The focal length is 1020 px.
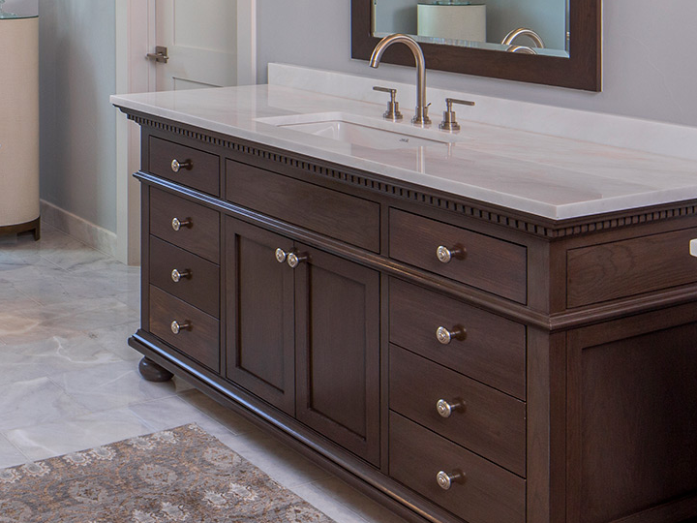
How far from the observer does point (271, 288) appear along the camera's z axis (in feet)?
8.16

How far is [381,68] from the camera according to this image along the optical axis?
2886 millimetres

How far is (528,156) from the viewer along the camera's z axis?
2107mm

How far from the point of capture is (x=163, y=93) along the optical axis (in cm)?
310

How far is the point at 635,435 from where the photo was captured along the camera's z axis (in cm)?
186

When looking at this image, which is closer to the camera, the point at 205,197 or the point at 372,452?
the point at 372,452

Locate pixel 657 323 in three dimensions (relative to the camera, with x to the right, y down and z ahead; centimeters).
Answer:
(55, 11, 183)

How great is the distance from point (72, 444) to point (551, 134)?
1.45 m

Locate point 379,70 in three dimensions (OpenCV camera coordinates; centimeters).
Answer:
(9, -54, 289)

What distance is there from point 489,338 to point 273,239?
2.51 ft

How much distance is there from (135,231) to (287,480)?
2.18 metres

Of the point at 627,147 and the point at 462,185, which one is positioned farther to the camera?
the point at 627,147

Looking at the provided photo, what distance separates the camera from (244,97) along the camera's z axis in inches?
118

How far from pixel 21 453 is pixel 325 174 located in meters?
1.11

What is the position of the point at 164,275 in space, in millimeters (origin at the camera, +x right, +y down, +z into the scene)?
(-539, 41, 2978)

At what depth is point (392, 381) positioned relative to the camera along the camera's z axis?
211 centimetres

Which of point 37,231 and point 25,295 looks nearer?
point 25,295

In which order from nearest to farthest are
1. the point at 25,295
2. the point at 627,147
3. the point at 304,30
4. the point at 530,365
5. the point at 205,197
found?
1. the point at 530,365
2. the point at 627,147
3. the point at 205,197
4. the point at 304,30
5. the point at 25,295

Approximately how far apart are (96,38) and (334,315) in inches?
107

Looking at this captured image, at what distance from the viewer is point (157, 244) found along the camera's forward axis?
2990 mm

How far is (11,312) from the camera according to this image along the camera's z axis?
3763mm

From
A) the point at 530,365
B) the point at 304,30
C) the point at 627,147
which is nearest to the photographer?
the point at 530,365

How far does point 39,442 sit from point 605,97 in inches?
65.3
